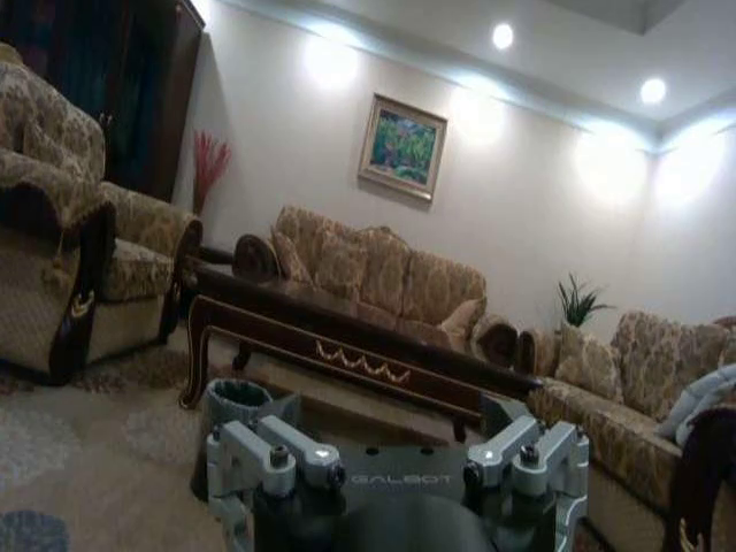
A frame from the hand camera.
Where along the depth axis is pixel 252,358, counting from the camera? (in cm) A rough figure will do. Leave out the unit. 268
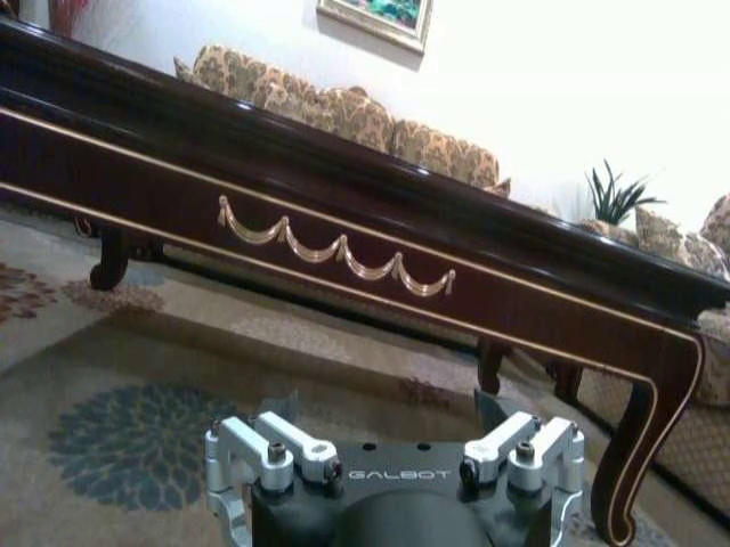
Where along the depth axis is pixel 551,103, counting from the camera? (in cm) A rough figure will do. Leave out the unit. 277
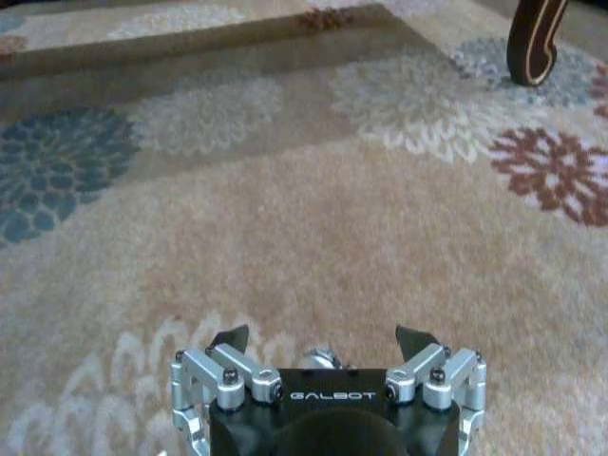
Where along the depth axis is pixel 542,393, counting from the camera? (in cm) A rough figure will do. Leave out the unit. 29
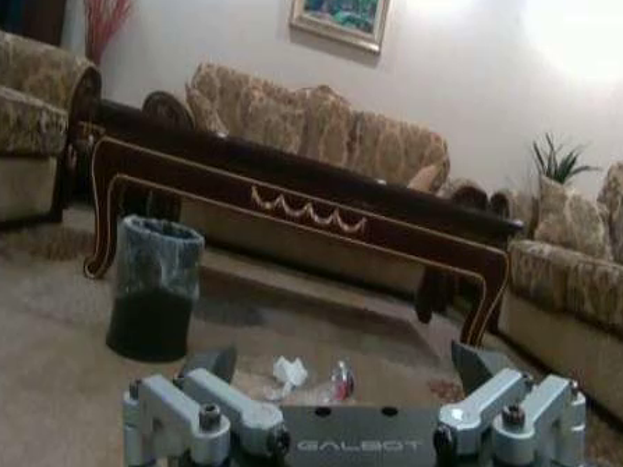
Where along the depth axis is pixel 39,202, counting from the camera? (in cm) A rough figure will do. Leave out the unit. 215
